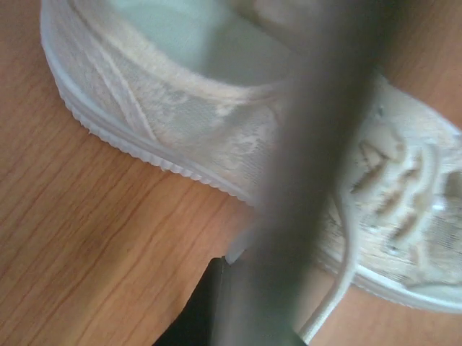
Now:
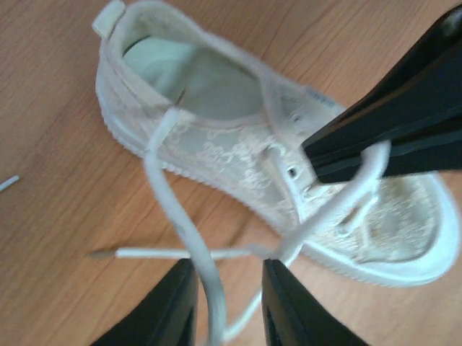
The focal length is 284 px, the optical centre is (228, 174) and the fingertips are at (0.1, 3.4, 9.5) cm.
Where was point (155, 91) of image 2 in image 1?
[138, 35]
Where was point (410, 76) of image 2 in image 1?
out of view
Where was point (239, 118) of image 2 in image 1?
[270, 83]
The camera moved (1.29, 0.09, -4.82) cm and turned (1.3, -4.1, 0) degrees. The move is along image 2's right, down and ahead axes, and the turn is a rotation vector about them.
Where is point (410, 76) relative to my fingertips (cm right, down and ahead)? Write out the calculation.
In image 1: out of view, so can't triangulate
Depth by eye ≈ 9.2 cm
Right of the camera = (x - centre x) × depth / focal length = (410 - 228) × 9.2 / 284 = 5.9 cm
Down from the camera = (y - centre y) × depth / focal length = (76 - 174) × 9.2 / 284 = -3.2 cm
Offset = (right, down, depth) - fingertips = (5.9, -3.2, 9.2) - (0.1, 3.4, 9.5) = (5.8, -6.6, -0.3) cm
Between the fingers? no
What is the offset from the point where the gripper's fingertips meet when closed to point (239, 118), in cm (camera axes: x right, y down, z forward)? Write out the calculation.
In image 1: (270, 83)
Lens distortion: small
Corrected for the turn = (270, 83) rotated by (-1.3, 4.1, 0) degrees = (291, 89)
Parallax in x = 291 - 239 = 52 px
Pixels from centre = 291 - 228 = 63 px
Depth = (focal length × move right - pixels from centre × move ahead) / parallax = (284 × 1.29 - 63 × (-4.82)) / 52 = (366.36 - (-303.66)) / 52 = 670.02 / 52 = 12.9 cm
Right of the camera = (x - centre x) × depth / focal length = (239 - 228) × 12.9 / 284 = 0.5 cm
Down from the camera = (y - centre y) × depth / focal length = (118 - 174) × 12.9 / 284 = -2.5 cm
Offset = (right, down, depth) - fingertips = (0.5, -2.5, 12.9) - (0.1, 3.4, 9.5) = (0.4, -5.9, 3.4) cm
Between the fingers? no
